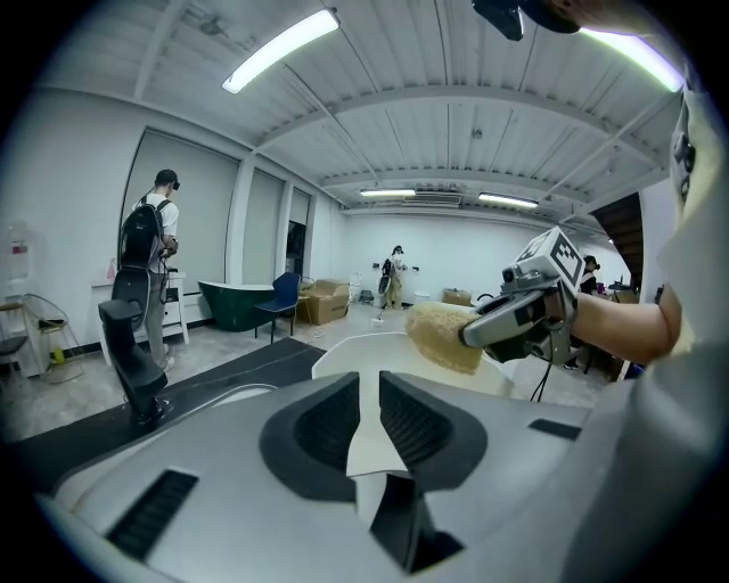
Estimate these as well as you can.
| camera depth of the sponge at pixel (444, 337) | 0.18 m |
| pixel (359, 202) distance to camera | 4.74 m |
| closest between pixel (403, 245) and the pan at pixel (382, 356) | the pan at pixel (382, 356) |
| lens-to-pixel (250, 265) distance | 2.73 m |
